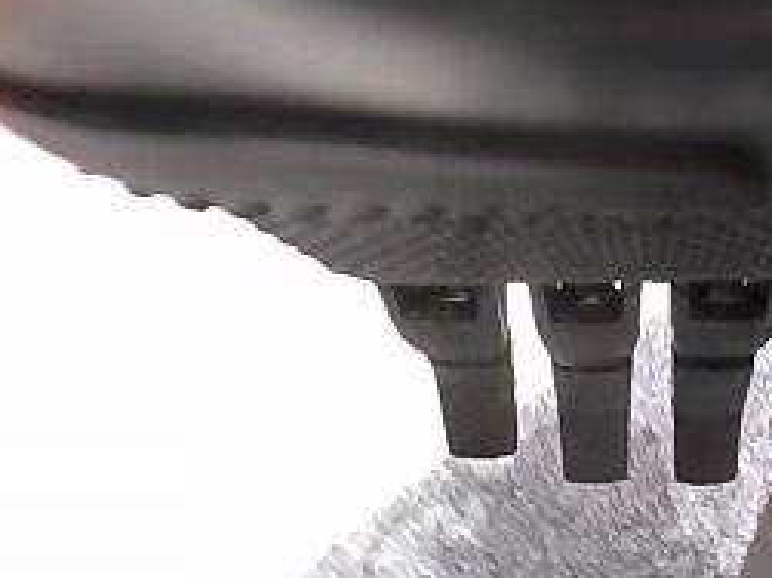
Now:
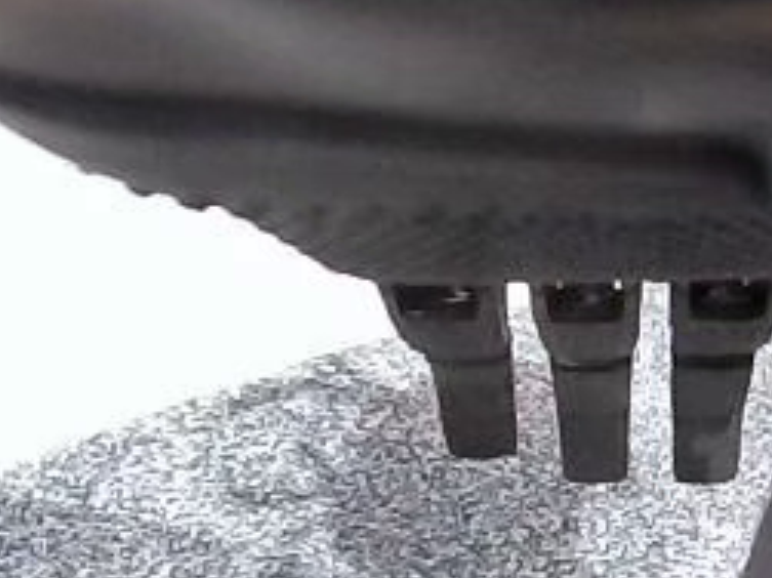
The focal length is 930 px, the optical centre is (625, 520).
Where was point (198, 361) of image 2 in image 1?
out of view
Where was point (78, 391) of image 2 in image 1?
out of view
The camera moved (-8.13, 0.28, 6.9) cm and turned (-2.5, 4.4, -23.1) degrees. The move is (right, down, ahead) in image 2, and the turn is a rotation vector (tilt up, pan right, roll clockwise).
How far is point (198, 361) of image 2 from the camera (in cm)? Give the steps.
In image 1: out of view, so can't triangulate
Depth by eye ~ 45.4 cm
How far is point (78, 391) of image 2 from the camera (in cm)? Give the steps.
In image 1: out of view, so can't triangulate
Depth by eye ~ 44.4 cm
